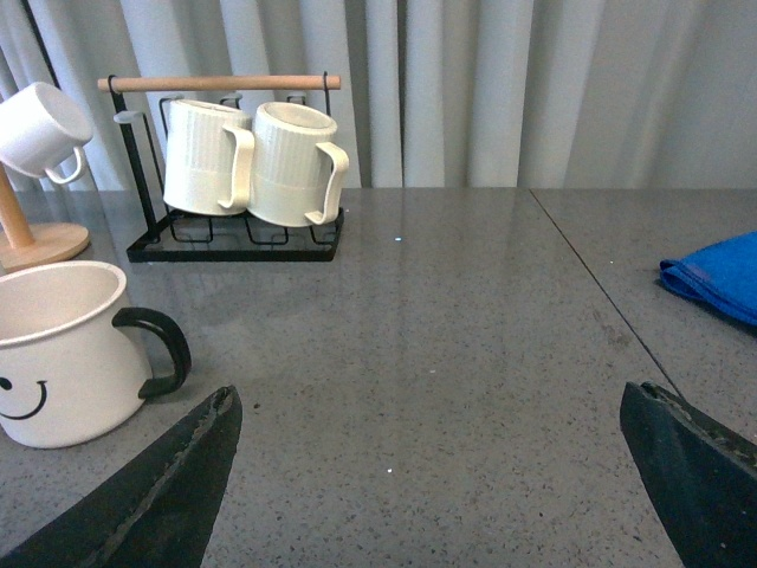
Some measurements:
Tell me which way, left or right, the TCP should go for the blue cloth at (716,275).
The blue cloth at (716,275)? right.
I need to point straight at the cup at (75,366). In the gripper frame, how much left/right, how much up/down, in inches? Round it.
Aligning the claw with the cup at (75,366) in the tool frame takes 7 inches left and 4 inches down.
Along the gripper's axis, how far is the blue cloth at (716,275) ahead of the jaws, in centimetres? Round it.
About 28 centimetres.
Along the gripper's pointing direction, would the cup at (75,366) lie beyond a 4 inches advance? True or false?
true
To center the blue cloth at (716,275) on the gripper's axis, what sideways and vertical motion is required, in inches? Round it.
It's 11 inches right and 5 inches down in the gripper's frame.
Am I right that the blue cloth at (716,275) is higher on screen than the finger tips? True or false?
True.
